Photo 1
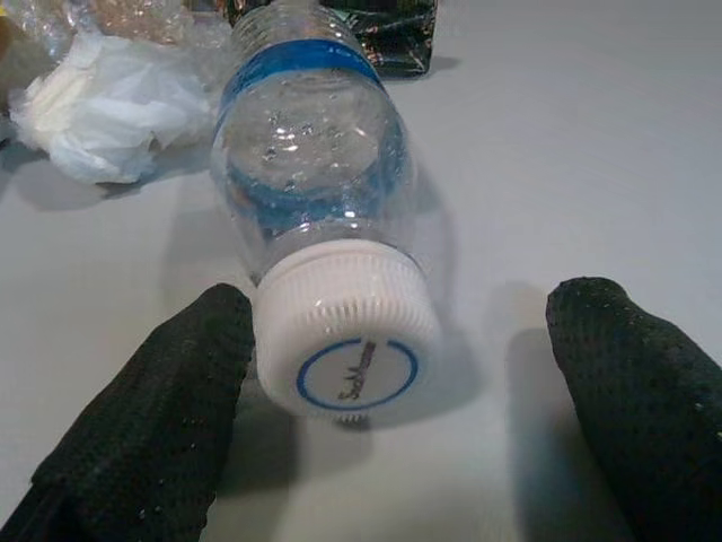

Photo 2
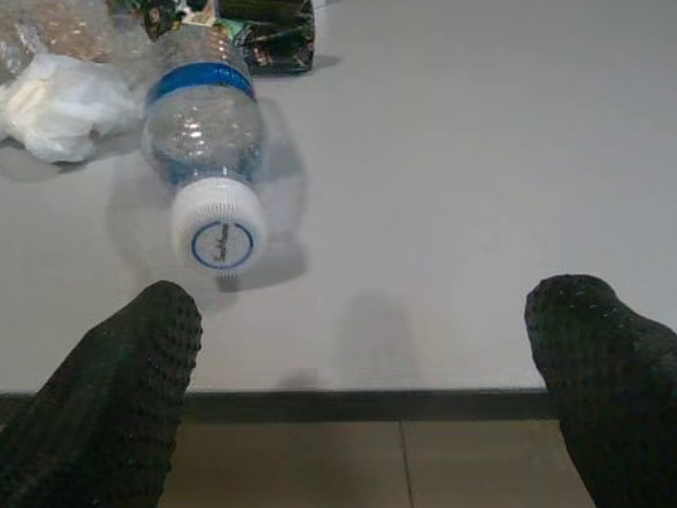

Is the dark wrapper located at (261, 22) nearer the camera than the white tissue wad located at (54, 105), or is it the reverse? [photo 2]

The white tissue wad.

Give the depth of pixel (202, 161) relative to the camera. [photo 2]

19.0 centimetres.

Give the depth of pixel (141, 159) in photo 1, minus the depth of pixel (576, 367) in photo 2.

7.9 centimetres.

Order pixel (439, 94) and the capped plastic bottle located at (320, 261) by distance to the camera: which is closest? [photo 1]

The capped plastic bottle located at (320, 261).

